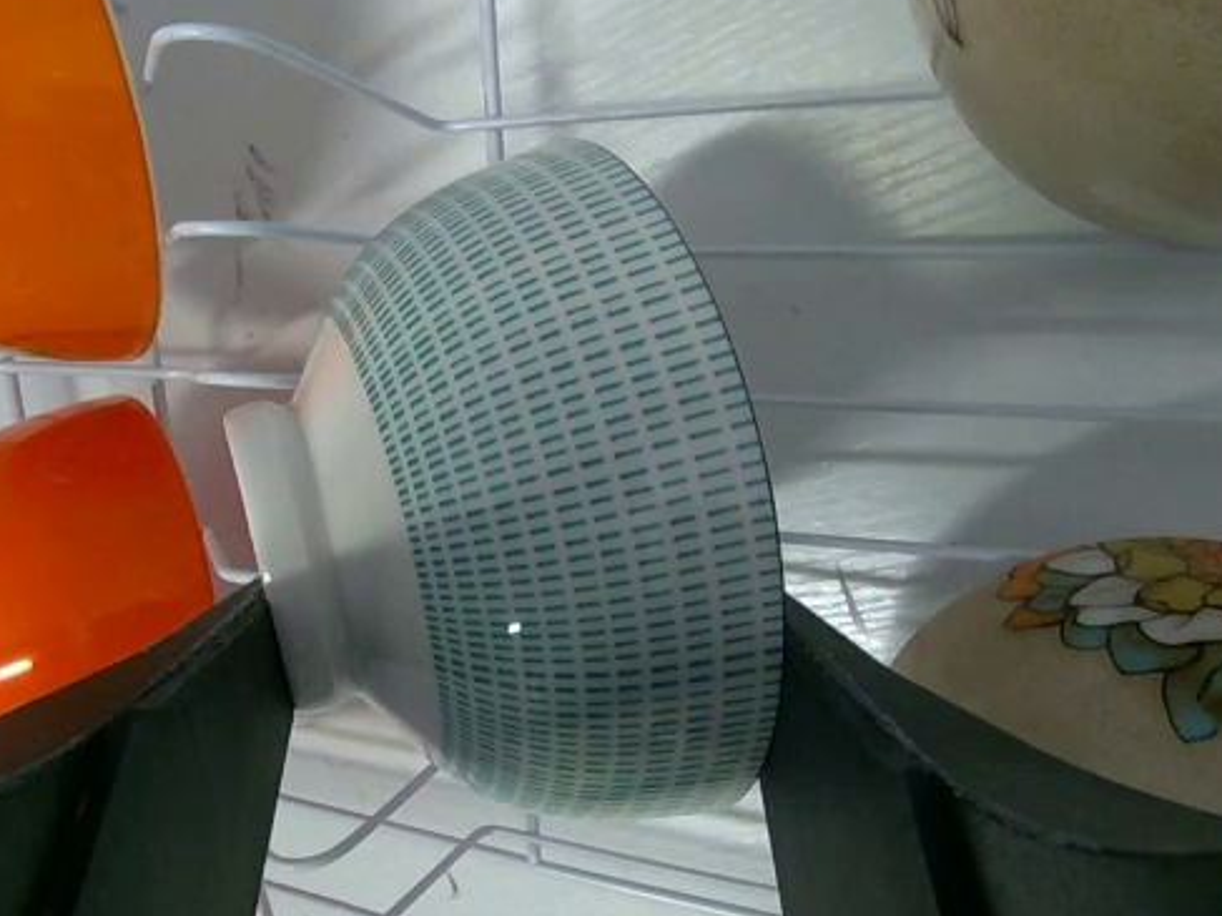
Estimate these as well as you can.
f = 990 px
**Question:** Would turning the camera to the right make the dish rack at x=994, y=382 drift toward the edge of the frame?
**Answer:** no

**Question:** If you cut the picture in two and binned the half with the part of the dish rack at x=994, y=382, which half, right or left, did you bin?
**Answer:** right

